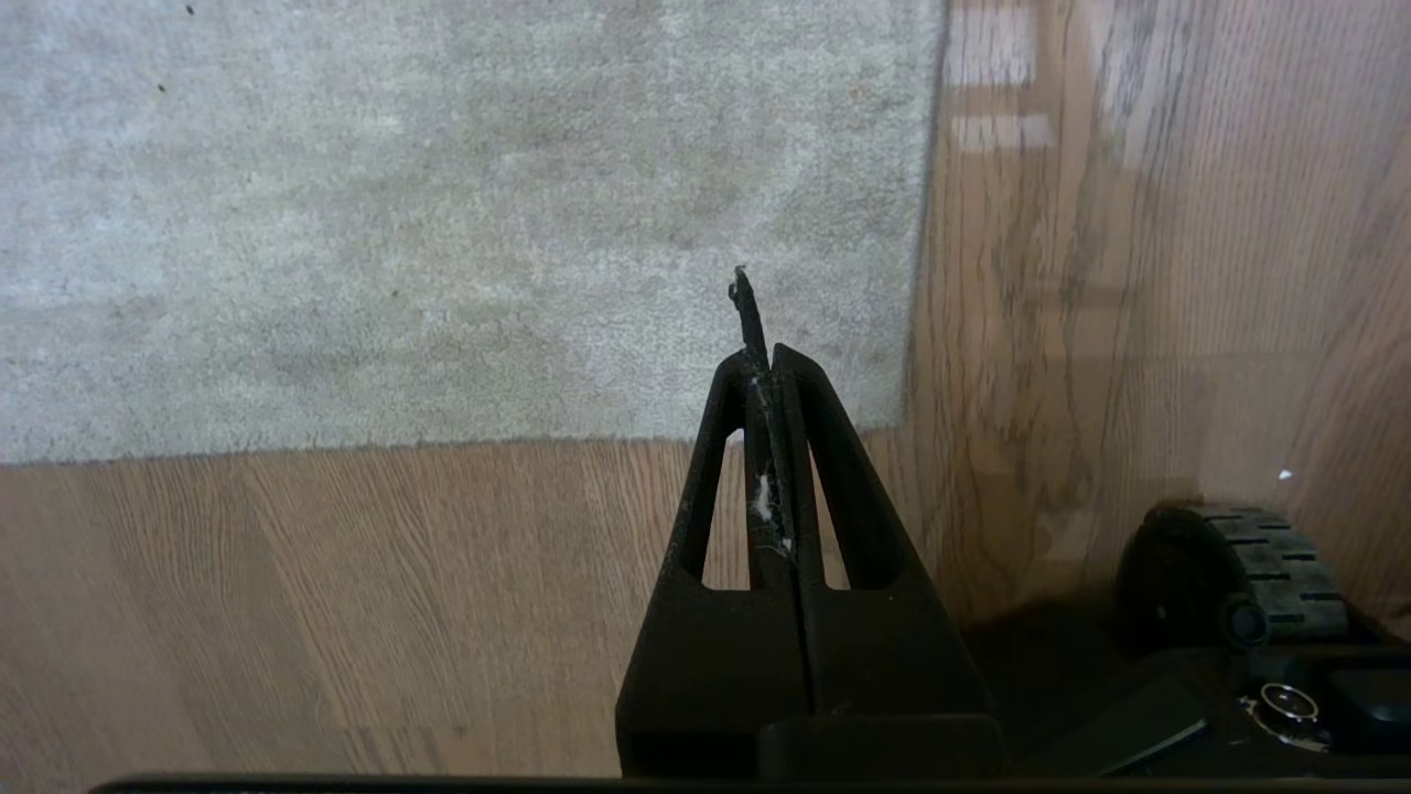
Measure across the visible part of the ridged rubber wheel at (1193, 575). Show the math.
True span ≈ 13.4 cm
Edges: (1118, 578), (1330, 571)
Apparent span = √((1330 - 1118)² + (578 - 571)²) = 212 px
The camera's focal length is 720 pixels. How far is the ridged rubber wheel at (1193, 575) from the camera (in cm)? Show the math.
Depth = focal length · true span / apparent span = 720 · 13.4 / 212 = 45.5 cm
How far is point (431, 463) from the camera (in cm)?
51.9
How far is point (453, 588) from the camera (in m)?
0.567
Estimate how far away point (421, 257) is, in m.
0.450
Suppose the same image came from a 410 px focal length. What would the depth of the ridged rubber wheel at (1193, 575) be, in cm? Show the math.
Depth = focal length · true span / apparent span = 410 · 13.4 / 212 = 25.9 cm
